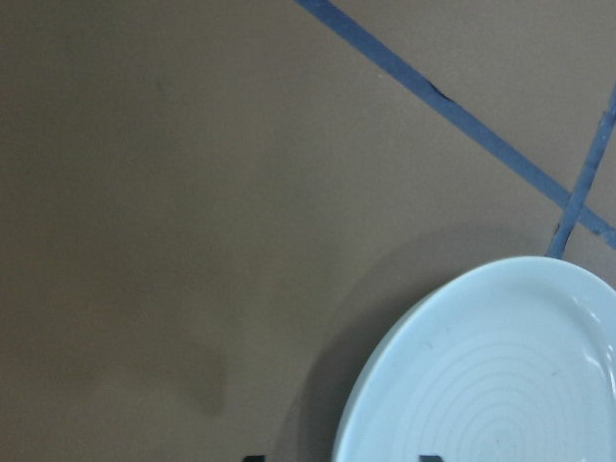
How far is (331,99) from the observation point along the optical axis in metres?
0.197

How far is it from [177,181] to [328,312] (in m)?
0.081

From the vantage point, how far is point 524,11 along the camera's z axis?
231 millimetres

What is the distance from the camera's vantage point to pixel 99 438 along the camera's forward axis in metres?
0.166

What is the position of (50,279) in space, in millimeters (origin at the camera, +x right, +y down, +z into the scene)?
(-89, 17, 162)

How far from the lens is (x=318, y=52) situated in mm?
195

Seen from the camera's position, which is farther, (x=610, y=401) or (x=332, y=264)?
(x=610, y=401)

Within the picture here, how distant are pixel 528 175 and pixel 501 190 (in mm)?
19

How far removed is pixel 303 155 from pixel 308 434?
4.54 inches

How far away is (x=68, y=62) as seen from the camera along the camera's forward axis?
0.164 meters

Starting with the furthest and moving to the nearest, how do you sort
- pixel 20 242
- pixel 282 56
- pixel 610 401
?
pixel 610 401, pixel 282 56, pixel 20 242

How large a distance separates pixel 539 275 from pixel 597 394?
0.080 meters

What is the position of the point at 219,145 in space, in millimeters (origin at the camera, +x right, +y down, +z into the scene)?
(-35, -33, 181)

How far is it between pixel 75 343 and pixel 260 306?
0.067 m

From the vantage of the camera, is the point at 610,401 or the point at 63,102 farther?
the point at 610,401

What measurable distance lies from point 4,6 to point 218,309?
0.424 ft

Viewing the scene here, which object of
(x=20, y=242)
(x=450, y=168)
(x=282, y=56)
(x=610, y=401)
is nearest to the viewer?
(x=20, y=242)

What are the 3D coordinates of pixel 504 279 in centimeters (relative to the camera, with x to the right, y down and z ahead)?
(8.9, 2.2, 21.0)

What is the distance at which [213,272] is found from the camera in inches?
7.10

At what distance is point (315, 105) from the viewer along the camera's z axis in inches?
7.64

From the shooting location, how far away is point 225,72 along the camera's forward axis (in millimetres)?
182

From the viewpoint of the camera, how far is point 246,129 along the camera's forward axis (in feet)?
0.605
